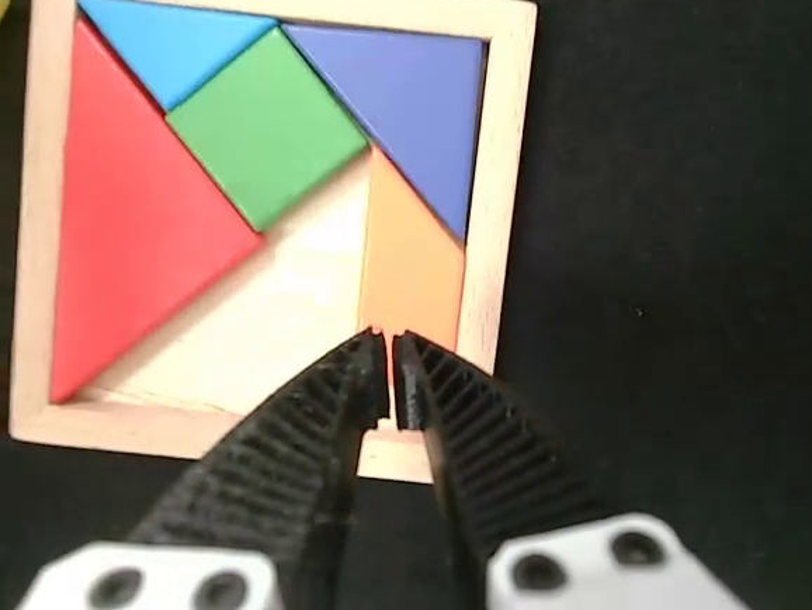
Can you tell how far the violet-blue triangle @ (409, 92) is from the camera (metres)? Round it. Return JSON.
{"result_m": 0.16}
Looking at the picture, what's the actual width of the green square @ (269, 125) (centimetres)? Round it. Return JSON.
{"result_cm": 4}
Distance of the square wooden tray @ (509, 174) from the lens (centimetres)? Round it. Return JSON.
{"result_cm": 16}
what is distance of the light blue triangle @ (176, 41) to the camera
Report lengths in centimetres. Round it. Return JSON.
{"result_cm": 16}
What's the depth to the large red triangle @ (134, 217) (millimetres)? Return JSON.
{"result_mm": 162}
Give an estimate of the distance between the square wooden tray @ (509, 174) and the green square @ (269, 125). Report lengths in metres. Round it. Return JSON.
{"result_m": 0.06}
